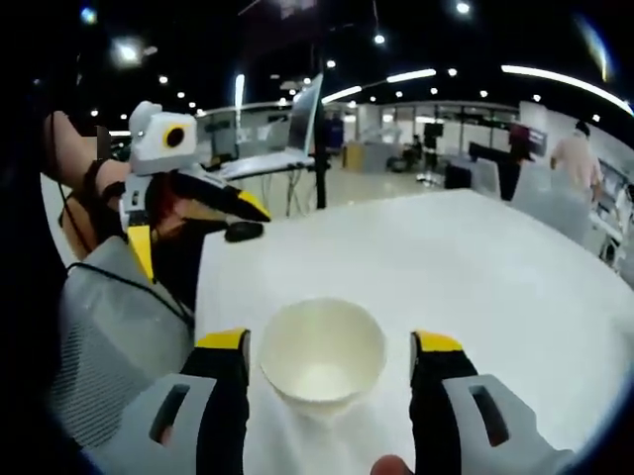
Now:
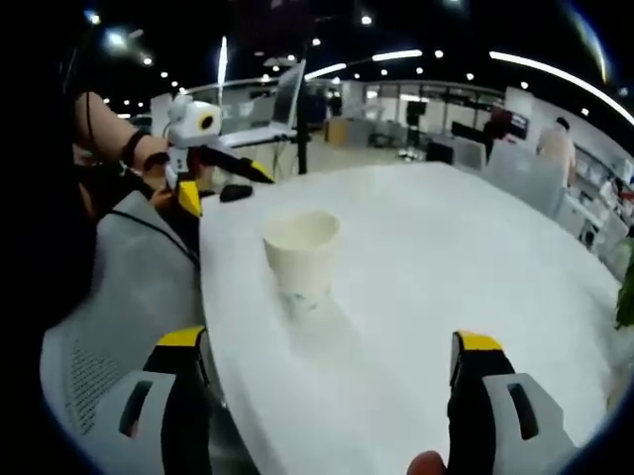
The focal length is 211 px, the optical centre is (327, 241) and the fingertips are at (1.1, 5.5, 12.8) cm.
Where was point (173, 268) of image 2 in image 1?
[161, 330]
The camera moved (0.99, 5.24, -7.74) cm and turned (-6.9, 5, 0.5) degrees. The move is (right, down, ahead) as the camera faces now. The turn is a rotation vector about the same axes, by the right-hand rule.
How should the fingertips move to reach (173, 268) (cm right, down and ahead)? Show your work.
Match in image 1: (161, 330)
Lens distortion: too large to triangulate
Depth by eye ≈ 25.0 cm
Right of the camera ≈ -22.8 cm
Down from the camera ≈ 4.1 cm
From the fingertips = (right, down, depth) − fingertips = (-22.8, 4.1, 25.0) − (1.1, 5.5, 12.8) = (-23.9, -1.4, 12.2) cm
Between the fingers? no
